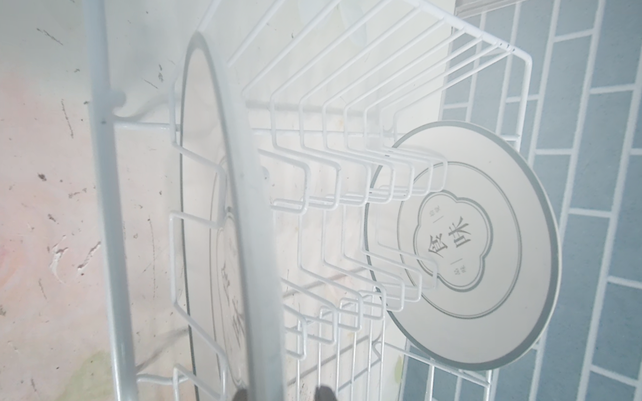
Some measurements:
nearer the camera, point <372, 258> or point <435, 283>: point <435, 283>
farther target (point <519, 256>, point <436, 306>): point <436, 306>
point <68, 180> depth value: 166 millimetres
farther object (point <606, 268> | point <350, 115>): point <606, 268>
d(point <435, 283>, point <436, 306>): 18 millimetres
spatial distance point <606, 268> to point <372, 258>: 257 millimetres
